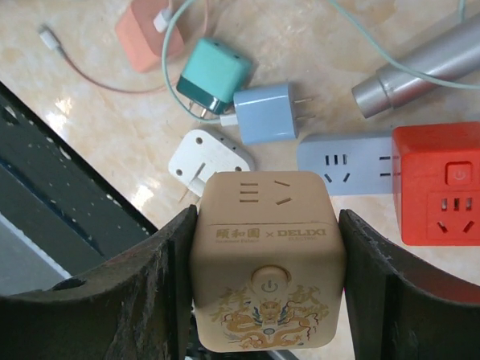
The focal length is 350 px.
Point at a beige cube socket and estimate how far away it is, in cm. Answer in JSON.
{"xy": [268, 251], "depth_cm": 11.7}
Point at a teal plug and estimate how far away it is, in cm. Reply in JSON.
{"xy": [216, 71], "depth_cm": 25.4}
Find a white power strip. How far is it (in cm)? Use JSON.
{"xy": [207, 155], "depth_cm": 28.9}
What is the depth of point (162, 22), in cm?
23.3
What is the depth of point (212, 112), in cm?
26.6
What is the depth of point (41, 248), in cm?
37.7
